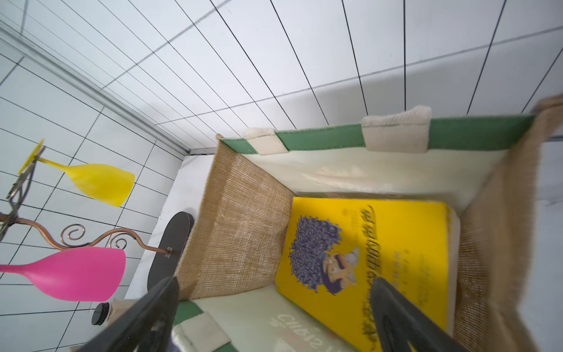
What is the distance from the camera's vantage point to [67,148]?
0.537m

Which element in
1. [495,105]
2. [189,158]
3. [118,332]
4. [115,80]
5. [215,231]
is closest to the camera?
[118,332]

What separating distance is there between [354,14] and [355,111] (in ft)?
0.512

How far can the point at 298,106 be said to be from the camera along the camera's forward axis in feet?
1.292

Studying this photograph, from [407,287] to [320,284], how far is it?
0.335 feet

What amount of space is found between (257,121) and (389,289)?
440 millimetres

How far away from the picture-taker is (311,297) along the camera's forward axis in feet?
0.875

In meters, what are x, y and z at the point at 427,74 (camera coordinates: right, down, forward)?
(0.209, -0.128, 0.266)

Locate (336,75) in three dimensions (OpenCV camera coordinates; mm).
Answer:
(99, -146, 308)

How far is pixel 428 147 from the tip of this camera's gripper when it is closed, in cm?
13.3

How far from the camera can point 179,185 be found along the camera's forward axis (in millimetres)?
704

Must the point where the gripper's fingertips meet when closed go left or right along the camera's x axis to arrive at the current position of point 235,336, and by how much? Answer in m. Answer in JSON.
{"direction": "left", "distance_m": 0.036}

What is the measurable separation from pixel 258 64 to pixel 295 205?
23.2cm

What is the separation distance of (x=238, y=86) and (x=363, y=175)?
0.987 ft

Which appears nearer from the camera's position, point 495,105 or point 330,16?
point 330,16

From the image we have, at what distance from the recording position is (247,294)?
0.889 feet

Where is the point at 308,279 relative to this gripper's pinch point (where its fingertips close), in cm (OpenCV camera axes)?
(4.8, 8.7, 18.4)

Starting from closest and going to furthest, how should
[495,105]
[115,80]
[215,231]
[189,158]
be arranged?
[215,231]
[495,105]
[115,80]
[189,158]

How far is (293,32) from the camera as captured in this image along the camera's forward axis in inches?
10.60

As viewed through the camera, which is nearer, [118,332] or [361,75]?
[118,332]

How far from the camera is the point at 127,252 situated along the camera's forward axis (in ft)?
2.137

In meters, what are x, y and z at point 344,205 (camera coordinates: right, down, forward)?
(0.097, 0.037, 0.270)

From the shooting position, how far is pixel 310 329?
0.229m

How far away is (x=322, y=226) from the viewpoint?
28.8cm

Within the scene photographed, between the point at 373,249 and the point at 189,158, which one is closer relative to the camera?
the point at 373,249

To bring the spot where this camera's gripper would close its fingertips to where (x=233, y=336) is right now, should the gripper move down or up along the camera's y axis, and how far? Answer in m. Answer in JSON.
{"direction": "down", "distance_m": 0.086}

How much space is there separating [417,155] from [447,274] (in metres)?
0.116
